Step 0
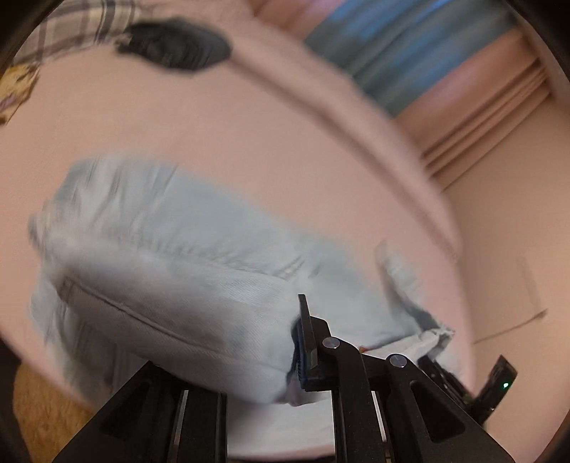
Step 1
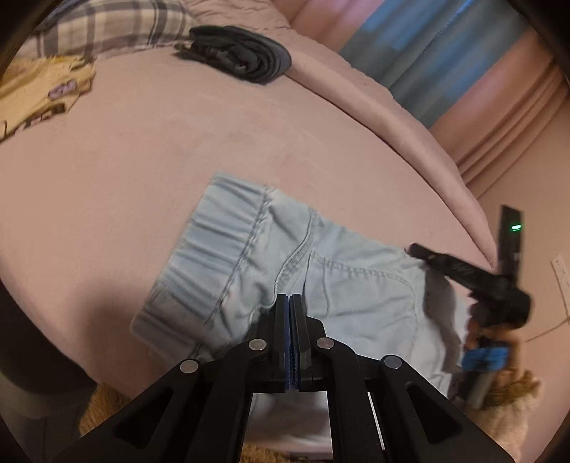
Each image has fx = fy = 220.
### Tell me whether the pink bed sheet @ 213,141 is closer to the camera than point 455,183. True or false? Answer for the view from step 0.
True.

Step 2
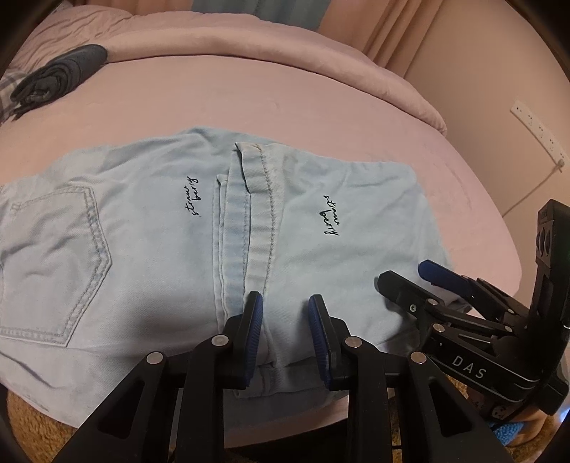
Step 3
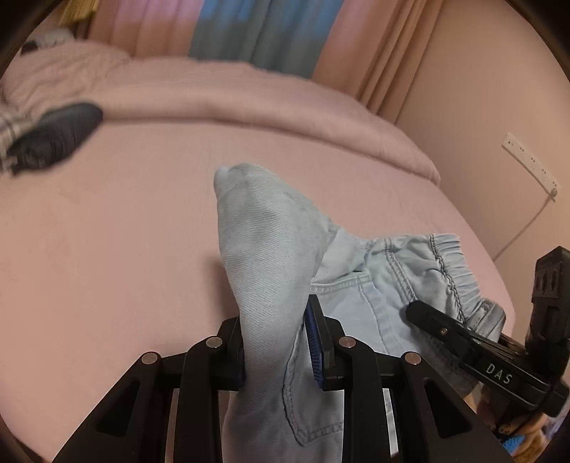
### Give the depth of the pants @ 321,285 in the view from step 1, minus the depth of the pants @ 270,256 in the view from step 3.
6.3 centimetres.

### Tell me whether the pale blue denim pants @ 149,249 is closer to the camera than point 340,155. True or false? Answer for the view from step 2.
True.

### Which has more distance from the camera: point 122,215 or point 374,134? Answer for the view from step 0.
Point 374,134.

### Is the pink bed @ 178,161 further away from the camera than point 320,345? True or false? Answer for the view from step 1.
True.

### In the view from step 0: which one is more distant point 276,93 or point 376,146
Point 376,146.

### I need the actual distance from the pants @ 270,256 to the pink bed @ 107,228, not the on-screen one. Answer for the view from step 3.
24.5 centimetres.

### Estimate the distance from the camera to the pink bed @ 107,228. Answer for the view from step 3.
20.7 centimetres.

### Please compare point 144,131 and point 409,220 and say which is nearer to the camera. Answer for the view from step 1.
Point 144,131.

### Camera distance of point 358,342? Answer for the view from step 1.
15.4 centimetres.

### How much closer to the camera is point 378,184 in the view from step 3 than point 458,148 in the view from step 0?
61.8 centimetres.

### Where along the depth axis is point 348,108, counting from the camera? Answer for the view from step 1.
53.3 centimetres.

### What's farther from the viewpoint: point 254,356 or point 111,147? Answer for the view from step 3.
Point 111,147.

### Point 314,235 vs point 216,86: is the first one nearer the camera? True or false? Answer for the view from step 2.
True.

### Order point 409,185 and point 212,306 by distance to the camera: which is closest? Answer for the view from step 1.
Point 212,306.

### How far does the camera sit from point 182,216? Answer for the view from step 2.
12.5 centimetres.

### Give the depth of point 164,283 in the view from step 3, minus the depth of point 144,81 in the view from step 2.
-5.7 centimetres.

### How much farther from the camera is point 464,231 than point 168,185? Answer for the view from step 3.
23.9 centimetres.

